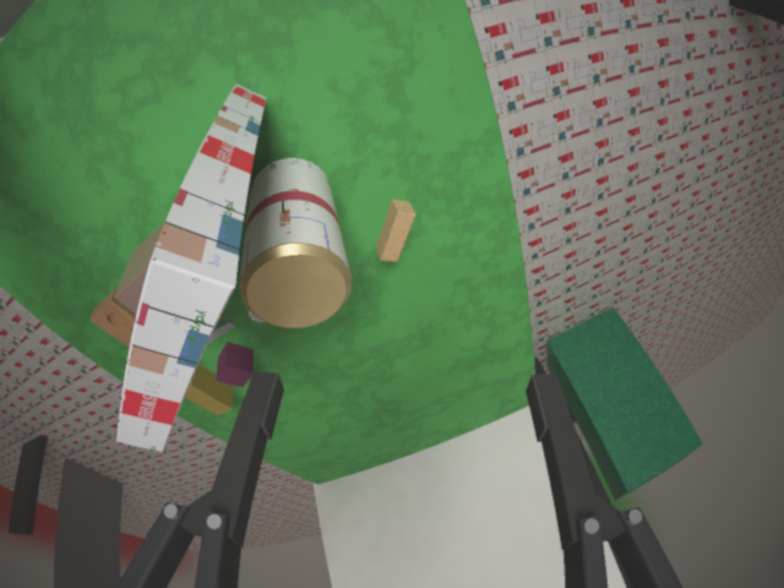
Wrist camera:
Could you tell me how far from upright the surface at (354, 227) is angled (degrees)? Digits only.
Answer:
90
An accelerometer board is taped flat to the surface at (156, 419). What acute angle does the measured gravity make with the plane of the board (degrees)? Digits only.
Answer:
90
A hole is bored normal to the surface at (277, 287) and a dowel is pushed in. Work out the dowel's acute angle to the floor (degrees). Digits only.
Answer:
90
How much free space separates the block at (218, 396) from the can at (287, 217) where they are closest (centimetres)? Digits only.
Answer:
21.6
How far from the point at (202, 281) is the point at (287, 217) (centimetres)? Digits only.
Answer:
12.5
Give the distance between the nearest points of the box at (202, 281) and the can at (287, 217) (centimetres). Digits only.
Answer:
2.3
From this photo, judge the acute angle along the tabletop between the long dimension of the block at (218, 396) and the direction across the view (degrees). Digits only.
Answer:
65
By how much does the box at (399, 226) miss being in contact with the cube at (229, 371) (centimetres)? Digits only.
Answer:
19.2
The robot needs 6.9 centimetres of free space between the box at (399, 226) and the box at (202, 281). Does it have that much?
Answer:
yep
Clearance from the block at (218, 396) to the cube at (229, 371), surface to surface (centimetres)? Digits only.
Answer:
2.7
